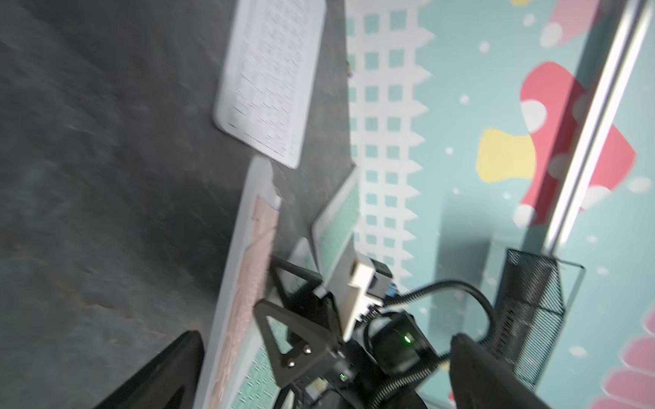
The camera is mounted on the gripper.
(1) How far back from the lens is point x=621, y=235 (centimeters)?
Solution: 49.0cm
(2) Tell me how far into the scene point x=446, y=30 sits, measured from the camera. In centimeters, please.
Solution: 45.1cm
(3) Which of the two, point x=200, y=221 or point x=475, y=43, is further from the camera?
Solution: point x=475, y=43
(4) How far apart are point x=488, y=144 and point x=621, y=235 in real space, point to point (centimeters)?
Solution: 29.6cm
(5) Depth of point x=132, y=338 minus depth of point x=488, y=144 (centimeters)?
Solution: -31.9cm
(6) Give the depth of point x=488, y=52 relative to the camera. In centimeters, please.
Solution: 44.2cm
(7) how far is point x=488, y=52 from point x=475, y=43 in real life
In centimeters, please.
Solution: 2.7cm
